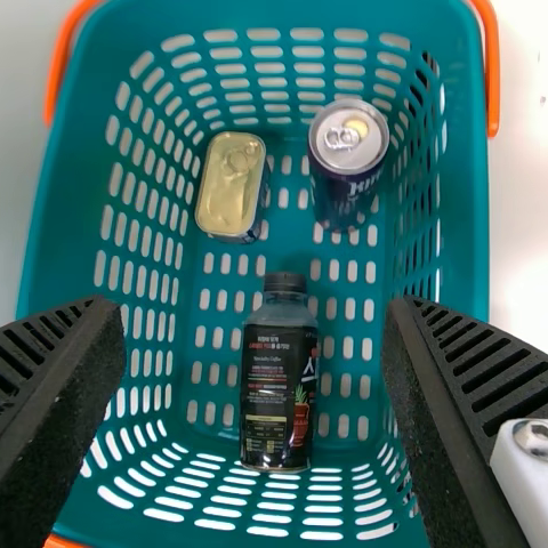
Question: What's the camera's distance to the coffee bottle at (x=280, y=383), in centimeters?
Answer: about 36.1 centimeters

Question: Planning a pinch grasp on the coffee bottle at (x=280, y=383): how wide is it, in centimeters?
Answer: about 6.0 centimeters

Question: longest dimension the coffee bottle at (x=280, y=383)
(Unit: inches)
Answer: about 6.4 inches

